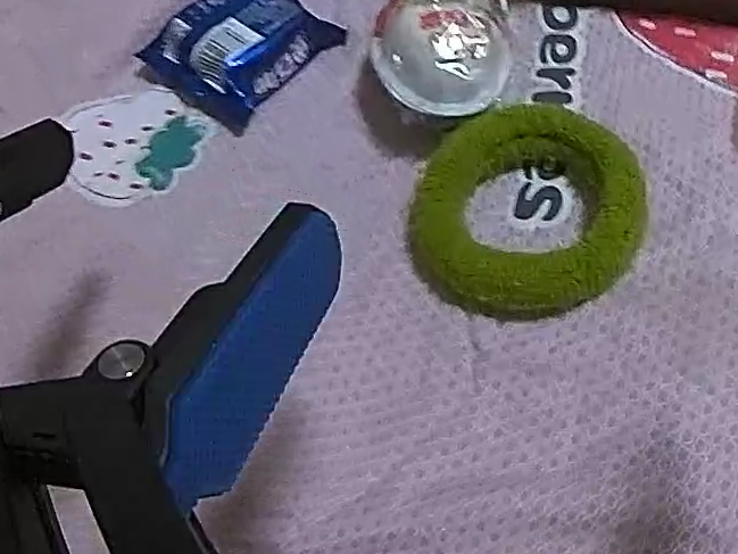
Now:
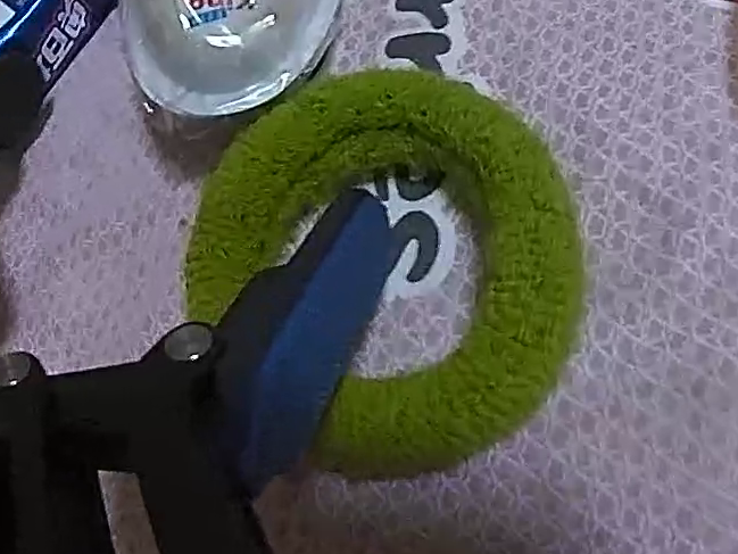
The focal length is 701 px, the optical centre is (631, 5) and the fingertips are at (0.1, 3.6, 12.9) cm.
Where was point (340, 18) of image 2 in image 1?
[501, 77]
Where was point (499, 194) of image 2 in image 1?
[608, 169]
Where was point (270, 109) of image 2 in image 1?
[477, 116]
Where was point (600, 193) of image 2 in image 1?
[655, 182]
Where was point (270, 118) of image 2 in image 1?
[477, 121]
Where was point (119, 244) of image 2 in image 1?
[346, 190]
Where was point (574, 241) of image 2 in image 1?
[645, 202]
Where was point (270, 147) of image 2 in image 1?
[478, 136]
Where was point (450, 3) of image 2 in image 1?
[572, 76]
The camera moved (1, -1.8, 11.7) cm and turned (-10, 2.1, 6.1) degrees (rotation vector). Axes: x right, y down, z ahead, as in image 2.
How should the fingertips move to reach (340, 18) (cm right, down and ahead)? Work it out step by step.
Match in image 1: (501, 77)
Lens distortion: too large to triangulate
Estimated depth ≈ 16.4 cm
Right of the camera ≈ -7.2 cm
Down from the camera ≈ 0.3 cm
Offset = (right, down, depth) - fingertips = (-7.2, 0.3, 16.4) - (0.1, 3.6, 12.9) = (-7.3, -3.3, 3.5) cm
Is that point where the fingertips would close? no
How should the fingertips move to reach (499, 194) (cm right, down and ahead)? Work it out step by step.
Match in image 1: (608, 169)
Lens distortion: small
Without the rotation = (608, 169) rotated by (10, -2.1, -6.1) degrees = (594, 47)
Disparity in y = 47 - 194 = -147 px
Pixels from centre = 47 - 5 = 42 px
Depth = (focal length * move down - pixels from centre * move ahead) / disparity = (701 * (-1.8) - 42 * 11.7) / (-147) = (-1261.8 - 491.4) / (-147) = -1753.2 / (-147) = 11.9 cm
Right of the camera = (x - centre x) * depth / focal length = (499 - 631) * 11.9 / 701 = -2.2 cm
Down from the camera = (y - centre y) * depth / focal length = (194 - 5) * 11.9 / 701 = 3.2 cm
Offset = (right, down, depth) - fingertips = (-2.2, 3.2, 11.9) - (0.1, 3.6, 12.9) = (-2.3, -0.4, -1.0) cm
Is that point where the fingertips would close? maybe
